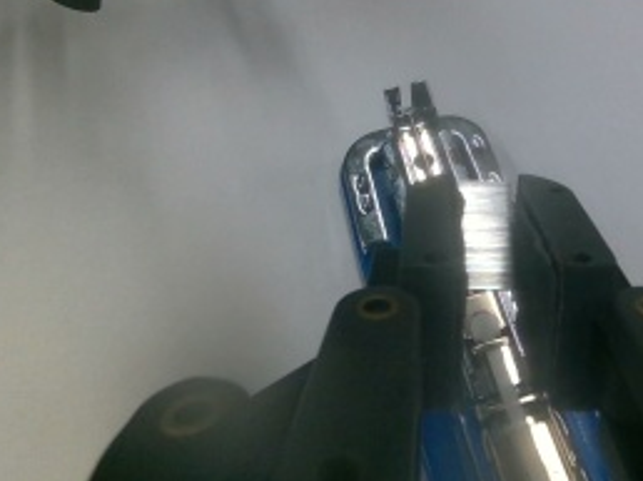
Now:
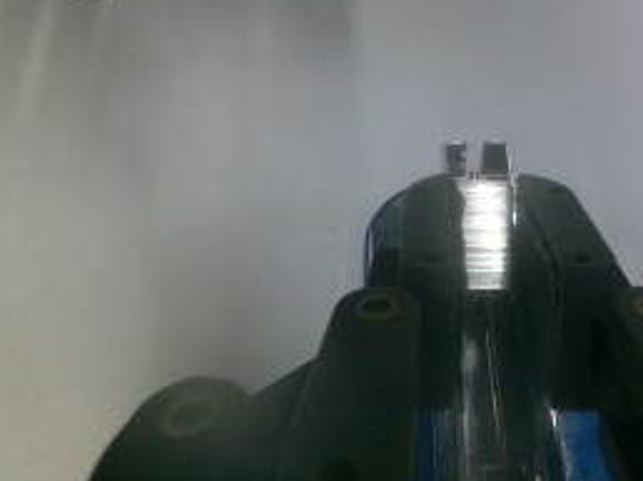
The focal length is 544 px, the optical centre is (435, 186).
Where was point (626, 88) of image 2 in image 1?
[501, 48]
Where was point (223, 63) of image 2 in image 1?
[190, 85]
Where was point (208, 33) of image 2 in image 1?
[171, 65]
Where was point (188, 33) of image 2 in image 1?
[154, 68]
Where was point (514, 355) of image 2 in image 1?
moved
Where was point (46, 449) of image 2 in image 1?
[126, 369]
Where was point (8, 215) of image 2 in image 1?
[42, 225]
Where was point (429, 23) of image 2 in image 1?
[348, 29]
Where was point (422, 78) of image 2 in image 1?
[351, 68]
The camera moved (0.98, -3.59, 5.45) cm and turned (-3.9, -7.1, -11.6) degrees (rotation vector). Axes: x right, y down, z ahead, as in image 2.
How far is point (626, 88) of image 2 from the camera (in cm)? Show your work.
Match in image 1: (501, 48)
Lens distortion: small
Corrected for the turn = (501, 48) rotated by (3.9, 7.1, 11.6) degrees = (604, 28)
Parallax in y = 28 - 88 = -60 px
Pixels from centre = 28 - 186 = -158 px
Depth = (focal length * move down - pixels from centre * move ahead) / parallax = (544 * (-3.59) - (-158) * 5.45) / (-60) = (-1952.96 - (-861.1)) / (-60) = -1091.86 / (-60) = 18.2 cm
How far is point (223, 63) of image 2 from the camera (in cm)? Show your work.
Match in image 1: (190, 85)
Lens distortion: small
Corrected for the turn = (190, 85) rotated by (3.9, 7.1, 11.6) degrees = (291, 12)
Parallax in x = 291 - 223 = 68 px
Pixels from centre = 291 - 435 = -144 px
Depth = (focal length * move right - pixels from centre * move ahead) / parallax = (544 * 0.98 - (-144) * 5.45) / 68 = (533.12 - (-784.8)) / 68 = 1317.92 / 68 = 19.4 cm
